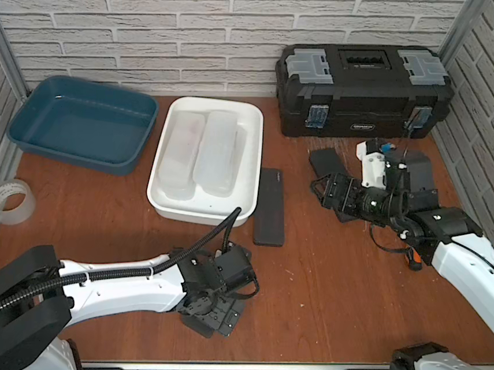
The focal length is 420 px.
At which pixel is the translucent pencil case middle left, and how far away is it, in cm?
(180, 152), 99.5 cm
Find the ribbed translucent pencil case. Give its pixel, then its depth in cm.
(219, 170), 97.1 cm
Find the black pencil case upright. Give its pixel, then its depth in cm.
(269, 219), 96.8 cm
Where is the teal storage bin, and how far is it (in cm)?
(75, 118), 119.9 cm
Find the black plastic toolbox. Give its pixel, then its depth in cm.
(325, 92), 101.3 cm
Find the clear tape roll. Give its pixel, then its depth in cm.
(17, 186), 99.0 cm
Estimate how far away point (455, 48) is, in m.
1.101
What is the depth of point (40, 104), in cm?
116.7
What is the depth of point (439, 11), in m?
1.070
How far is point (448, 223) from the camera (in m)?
0.572
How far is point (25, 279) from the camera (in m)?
0.456
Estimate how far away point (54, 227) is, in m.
0.966
